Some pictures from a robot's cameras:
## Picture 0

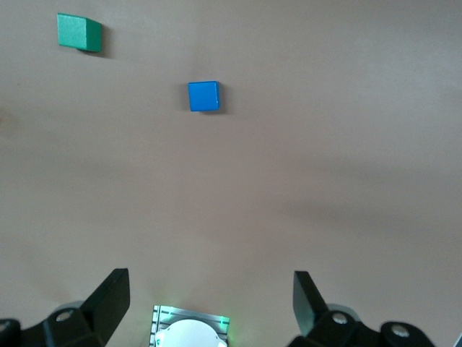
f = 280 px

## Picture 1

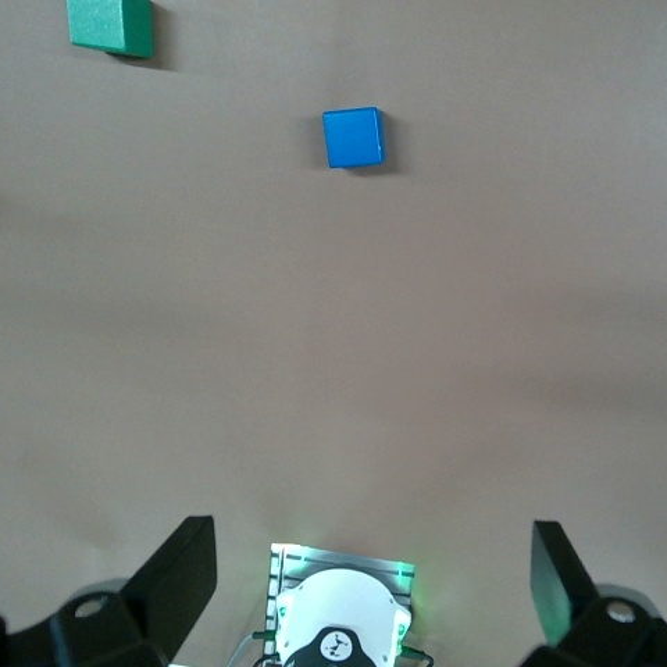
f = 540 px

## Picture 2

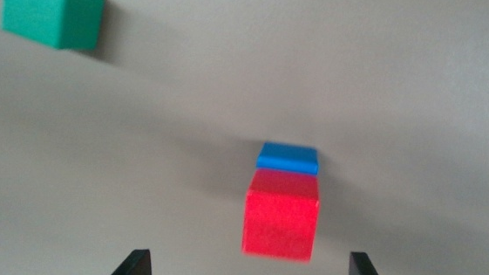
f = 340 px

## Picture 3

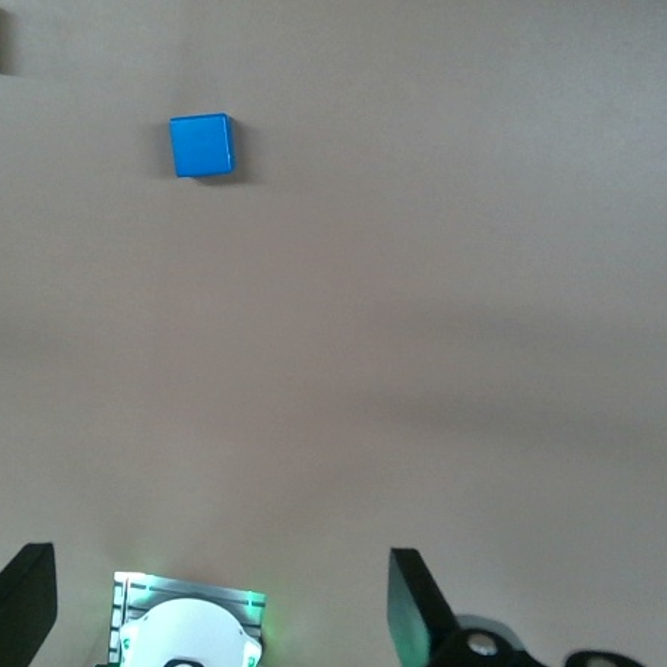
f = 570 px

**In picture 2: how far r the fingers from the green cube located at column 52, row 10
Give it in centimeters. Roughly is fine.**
Around 24 centimetres.

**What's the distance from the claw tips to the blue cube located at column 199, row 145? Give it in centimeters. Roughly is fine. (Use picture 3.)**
Around 41 centimetres.

